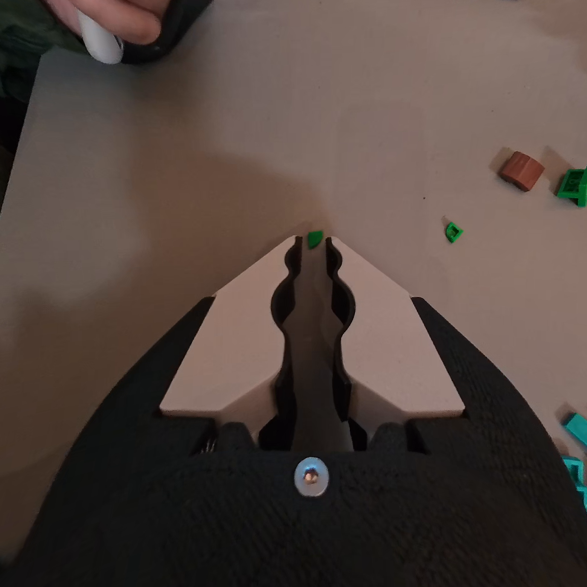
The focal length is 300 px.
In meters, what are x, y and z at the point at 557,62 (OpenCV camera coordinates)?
(0.156, -0.137, 0.155)

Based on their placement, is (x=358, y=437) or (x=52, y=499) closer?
(x=52, y=499)

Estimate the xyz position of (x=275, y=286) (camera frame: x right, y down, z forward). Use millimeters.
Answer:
(-5, -3, 101)

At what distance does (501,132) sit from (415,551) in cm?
19.3

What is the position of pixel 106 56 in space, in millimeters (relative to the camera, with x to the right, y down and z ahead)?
(-100, -130, 161)

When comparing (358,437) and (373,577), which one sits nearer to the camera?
(373,577)

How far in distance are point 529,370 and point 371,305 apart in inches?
3.74

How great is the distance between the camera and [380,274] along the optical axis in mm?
104

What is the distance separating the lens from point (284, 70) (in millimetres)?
178

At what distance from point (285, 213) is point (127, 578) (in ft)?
0.46

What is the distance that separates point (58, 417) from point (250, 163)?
15.5 cm

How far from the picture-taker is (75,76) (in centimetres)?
19.7

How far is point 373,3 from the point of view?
0.18 meters

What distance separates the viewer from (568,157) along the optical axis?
144 millimetres

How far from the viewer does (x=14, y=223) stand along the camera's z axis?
0.587 ft

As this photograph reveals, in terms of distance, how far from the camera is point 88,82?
0.637 ft

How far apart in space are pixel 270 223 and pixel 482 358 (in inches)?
4.63

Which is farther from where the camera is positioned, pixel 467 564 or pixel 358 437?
pixel 358 437

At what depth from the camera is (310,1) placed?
186 millimetres

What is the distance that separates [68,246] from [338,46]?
199 mm

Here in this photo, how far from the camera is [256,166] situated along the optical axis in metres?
0.17
